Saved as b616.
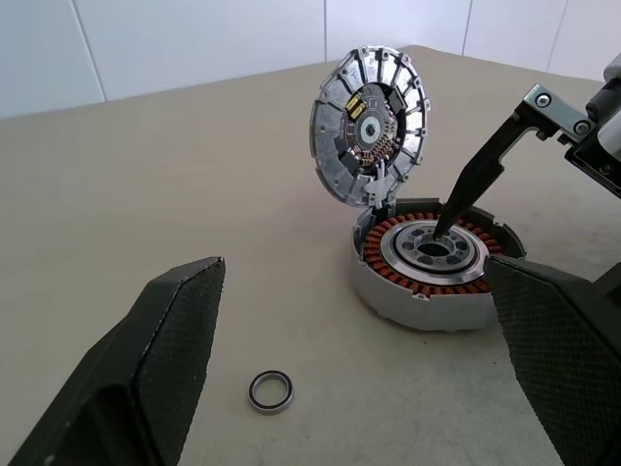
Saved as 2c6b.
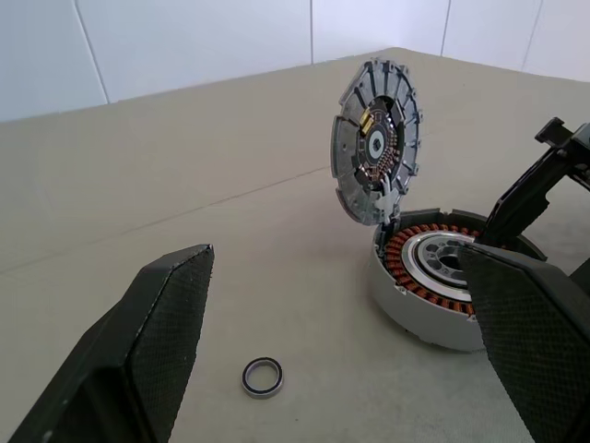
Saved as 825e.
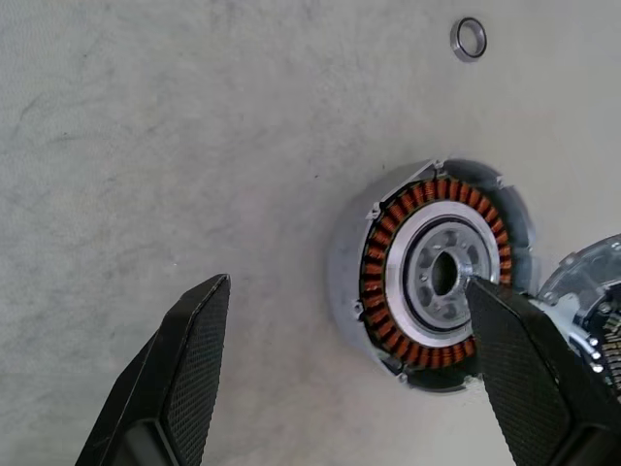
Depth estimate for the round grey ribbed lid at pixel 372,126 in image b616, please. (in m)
0.206m.

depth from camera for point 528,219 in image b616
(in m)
0.269m.

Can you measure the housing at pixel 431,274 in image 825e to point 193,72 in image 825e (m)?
0.120m.

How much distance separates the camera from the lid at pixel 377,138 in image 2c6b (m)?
0.192m.

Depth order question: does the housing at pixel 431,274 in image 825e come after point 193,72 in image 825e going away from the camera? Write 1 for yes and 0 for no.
1

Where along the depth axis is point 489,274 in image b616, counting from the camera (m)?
0.101m.

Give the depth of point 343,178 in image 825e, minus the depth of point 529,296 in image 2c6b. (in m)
0.094m.

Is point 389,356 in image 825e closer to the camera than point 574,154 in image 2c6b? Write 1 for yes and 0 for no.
1

